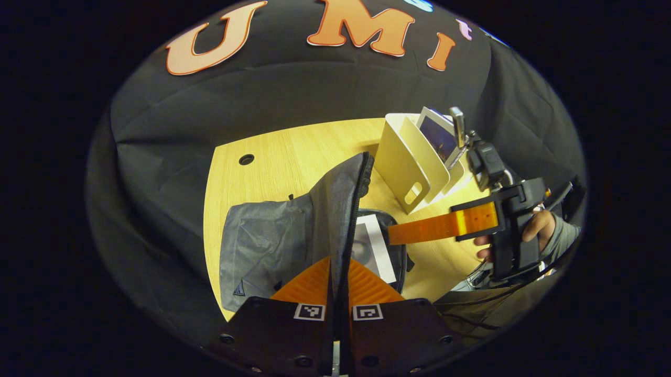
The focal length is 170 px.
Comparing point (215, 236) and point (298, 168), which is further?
point (298, 168)

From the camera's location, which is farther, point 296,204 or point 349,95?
point 349,95

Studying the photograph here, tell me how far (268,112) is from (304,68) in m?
0.216

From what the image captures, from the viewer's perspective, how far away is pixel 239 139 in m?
0.539

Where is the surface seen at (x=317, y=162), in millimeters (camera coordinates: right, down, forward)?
(-50, -99, 508)

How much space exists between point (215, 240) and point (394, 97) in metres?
0.889

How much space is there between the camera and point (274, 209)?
14.11 inches

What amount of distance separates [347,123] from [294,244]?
22.60 inches

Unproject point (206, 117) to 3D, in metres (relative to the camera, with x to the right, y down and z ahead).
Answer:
(-0.436, -0.286, 0.392)

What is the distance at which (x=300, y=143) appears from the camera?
55.6 cm

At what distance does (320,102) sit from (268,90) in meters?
0.201

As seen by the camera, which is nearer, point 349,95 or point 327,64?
point 327,64

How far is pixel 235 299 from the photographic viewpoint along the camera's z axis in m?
0.212

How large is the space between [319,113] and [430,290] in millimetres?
753

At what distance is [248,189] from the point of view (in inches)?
16.81

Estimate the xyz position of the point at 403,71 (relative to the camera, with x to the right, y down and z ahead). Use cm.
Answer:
(29.1, -57.1, 48.6)

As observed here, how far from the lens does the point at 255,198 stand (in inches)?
16.22

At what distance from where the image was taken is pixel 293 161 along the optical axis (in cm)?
50.1

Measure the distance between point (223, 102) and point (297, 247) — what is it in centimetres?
54.4

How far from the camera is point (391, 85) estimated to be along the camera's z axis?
54.8 centimetres

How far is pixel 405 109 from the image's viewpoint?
677 mm
